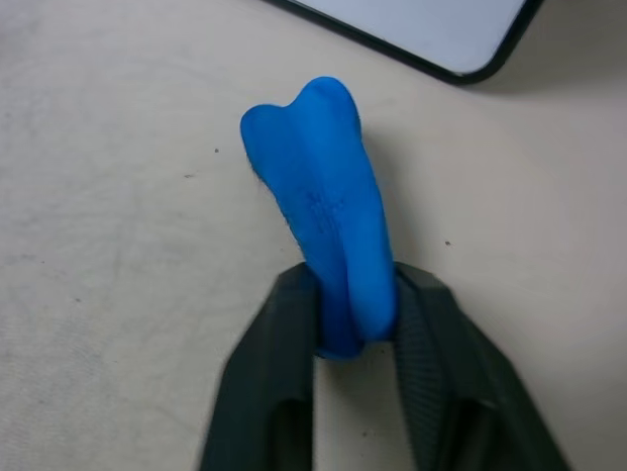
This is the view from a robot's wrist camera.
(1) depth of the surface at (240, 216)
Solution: about 120 millimetres
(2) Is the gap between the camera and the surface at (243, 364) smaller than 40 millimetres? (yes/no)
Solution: no
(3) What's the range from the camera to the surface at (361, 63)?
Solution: about 139 millimetres
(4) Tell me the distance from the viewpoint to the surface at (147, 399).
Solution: about 101 millimetres
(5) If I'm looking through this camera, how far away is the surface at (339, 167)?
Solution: about 99 millimetres
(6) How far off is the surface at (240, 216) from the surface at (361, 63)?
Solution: about 70 millimetres
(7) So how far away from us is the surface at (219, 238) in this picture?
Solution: about 118 millimetres
